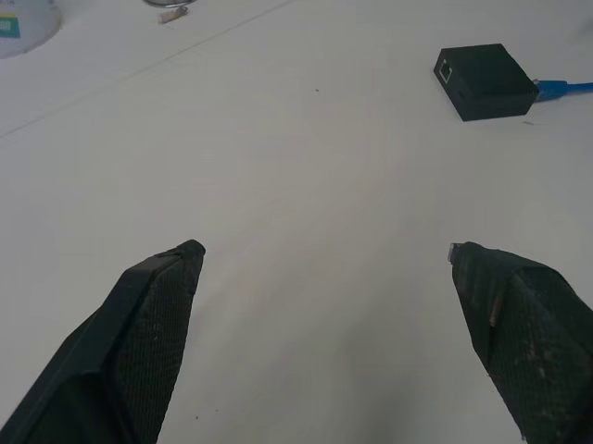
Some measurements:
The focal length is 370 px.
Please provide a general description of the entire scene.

The photo shows a mostly bare, pale surface, with two dark, textured gripper fingers entering from the lower corners. A small dark box with a blue cable attached rests at the upper right. Part of a white container with a coloured label is visible at the upper left, with a small tan piece and part of a metallic object near the top edge.

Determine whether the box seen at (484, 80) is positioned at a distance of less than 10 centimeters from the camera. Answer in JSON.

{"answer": false}

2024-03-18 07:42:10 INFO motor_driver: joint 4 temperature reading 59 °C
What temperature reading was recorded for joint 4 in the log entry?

The recorded temperature for joint 4 was 59 °C.

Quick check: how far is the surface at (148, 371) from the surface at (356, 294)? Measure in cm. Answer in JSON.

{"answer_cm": 10.5}

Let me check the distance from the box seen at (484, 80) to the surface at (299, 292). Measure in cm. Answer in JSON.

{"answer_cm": 18.4}

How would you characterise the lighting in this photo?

Dim and diffuse, with soft shadows.

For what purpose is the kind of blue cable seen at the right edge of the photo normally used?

It is normally used to connect devices to a wired computer network.

